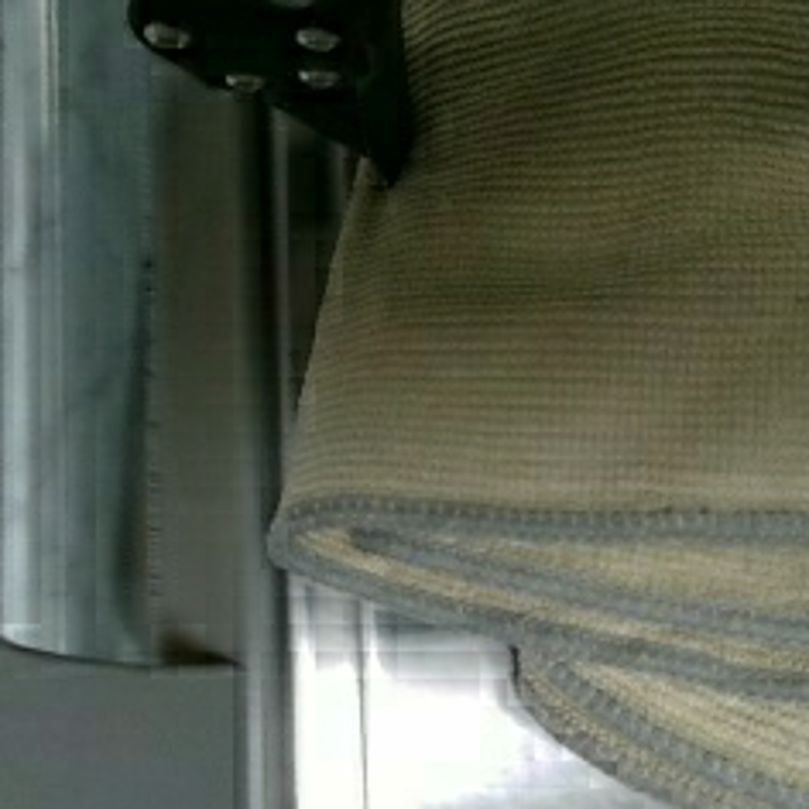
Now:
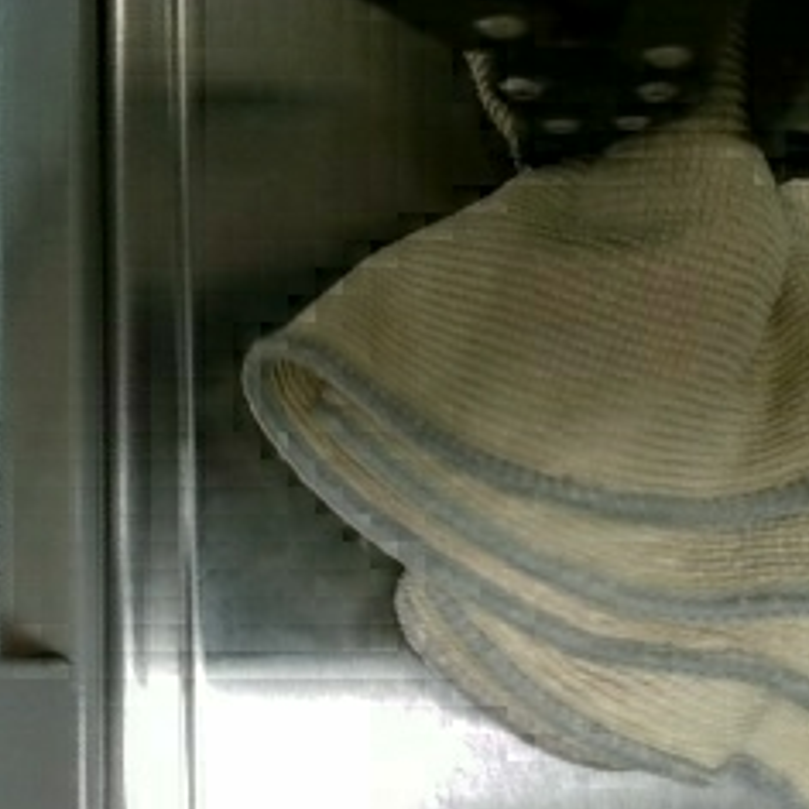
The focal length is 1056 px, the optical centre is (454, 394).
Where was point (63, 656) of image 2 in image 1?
[232, 660]
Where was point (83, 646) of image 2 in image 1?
[256, 652]
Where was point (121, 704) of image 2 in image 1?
[293, 706]
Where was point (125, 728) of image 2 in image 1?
[298, 731]
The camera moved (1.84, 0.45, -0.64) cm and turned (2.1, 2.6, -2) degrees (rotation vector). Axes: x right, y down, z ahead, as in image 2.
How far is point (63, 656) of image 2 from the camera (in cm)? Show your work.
Same point in image 1: (232, 660)
Lens distortion: small
Without the rotation = (232, 660) rotated by (-2.1, -2.6, 2) degrees = (169, 696)
Shift in x = 169 − 63 = 106 px
Pixels from centre = 169 − 454 = -285 px
Depth = (focal length × move right − pixels from centre × move ahead) / shift = (1056 × 1.84 − (-285) × (-0.64)) / 106 = (1943.04 − 182.4) / 106 = 1760.64 / 106 = 16.6 cm
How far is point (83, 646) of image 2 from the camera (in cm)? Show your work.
Same point in image 1: (256, 652)
Lens distortion: small
Without the rotation = (256, 652) rotated by (-2.1, -2.6, 2) degrees = (194, 688)
Shift in x = 194 − 83 = 111 px
Pixels from centre = 194 − 454 = -260 px
Depth = (focal length × move right − pixels from centre × move ahead) / shift = (1056 × 1.84 − (-260) × (-0.64)) / 111 = (1943.04 − 166.4) / 111 = 1776.64 / 111 = 16.0 cm
